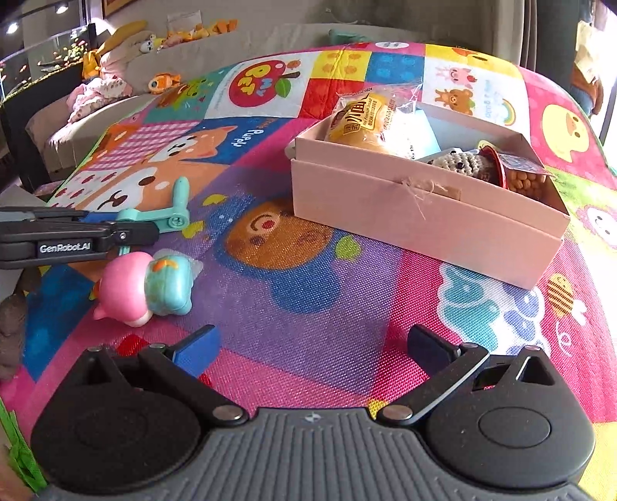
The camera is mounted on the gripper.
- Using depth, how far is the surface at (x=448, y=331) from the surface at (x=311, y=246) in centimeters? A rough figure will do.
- 11 centimeters.
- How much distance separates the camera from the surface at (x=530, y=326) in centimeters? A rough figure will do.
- 15 centimeters.
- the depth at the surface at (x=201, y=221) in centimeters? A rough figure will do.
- 23 centimeters.
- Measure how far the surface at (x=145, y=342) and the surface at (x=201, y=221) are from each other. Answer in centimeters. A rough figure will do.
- 12 centimeters.
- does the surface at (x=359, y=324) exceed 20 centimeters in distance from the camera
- No.
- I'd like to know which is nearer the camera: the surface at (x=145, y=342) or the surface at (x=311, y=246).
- The surface at (x=145, y=342).
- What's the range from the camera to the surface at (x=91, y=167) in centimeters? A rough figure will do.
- 42 centimeters.
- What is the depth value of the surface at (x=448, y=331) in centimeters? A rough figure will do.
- 15 centimeters.
